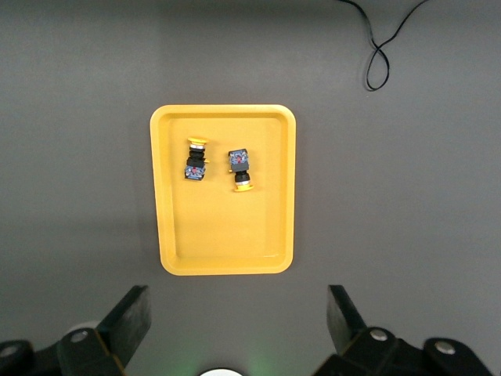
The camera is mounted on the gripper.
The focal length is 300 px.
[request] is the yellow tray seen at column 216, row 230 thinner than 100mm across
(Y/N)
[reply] N
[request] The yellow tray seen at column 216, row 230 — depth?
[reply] 626mm from the camera.
